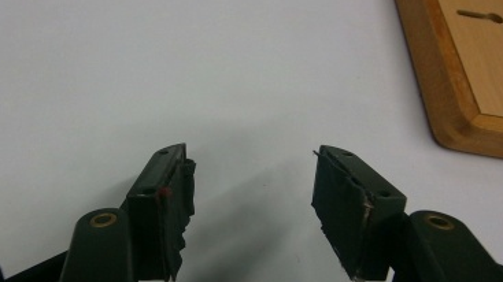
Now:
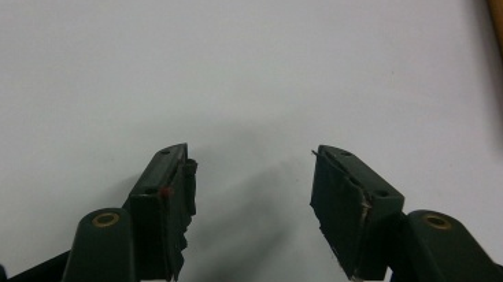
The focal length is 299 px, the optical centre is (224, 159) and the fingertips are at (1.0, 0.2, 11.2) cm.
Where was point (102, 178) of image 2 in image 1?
[92, 182]
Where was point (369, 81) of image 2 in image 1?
[344, 86]
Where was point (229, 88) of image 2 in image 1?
[219, 92]
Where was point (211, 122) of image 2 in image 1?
[204, 125]
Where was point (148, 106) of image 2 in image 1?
[139, 109]
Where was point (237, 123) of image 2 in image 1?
[230, 126]
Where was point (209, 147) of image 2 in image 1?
[204, 149]
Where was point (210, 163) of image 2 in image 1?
[206, 165]
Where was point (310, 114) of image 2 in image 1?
[296, 117]
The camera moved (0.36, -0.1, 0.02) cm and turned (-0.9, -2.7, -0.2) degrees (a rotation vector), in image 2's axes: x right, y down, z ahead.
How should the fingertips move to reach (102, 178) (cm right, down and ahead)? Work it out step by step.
Same point in image 1: (92, 182)
Lens distortion: small
Without the rotation = (92, 182) rotated by (0.9, 2.7, 0.2) degrees = (109, 176)
Parallax in x = 109 - 102 = 7 px, too small to triangulate
Estimated depth ≈ 12.4 cm
Right of the camera = (x - centre x) * depth / focal length = (102 - 224) * 12.4 / 299 = -5.1 cm
Down from the camera = (y - centre y) * depth / focal length = (178 - 159) * 12.4 / 299 = 0.8 cm
From the fingertips = (right, down, depth) - fingertips = (-5.1, 0.8, 12.4) - (1.0, 0.2, 11.2) = (-6.1, 0.6, 1.2) cm
Between the fingers? no
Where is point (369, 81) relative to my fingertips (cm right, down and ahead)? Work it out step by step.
Same point in image 1: (344, 86)
Lens distortion: small
Without the rotation = (344, 86) rotated by (0.9, 2.7, 0.2) degrees = (361, 80)
Parallax in x = 361 - 369 = -8 px, too small to triangulate
Estimated depth ≈ 15.8 cm
Right of the camera = (x - centre x) * depth / focal length = (369 - 224) * 15.8 / 299 = 7.7 cm
Down from the camera = (y - centre y) * depth / focal length = (81 - 159) * 15.8 / 299 = -4.1 cm
From the fingertips = (right, down, depth) - fingertips = (7.7, -4.1, 15.8) - (1.0, 0.2, 11.2) = (6.7, -4.3, 4.6) cm
Between the fingers? no
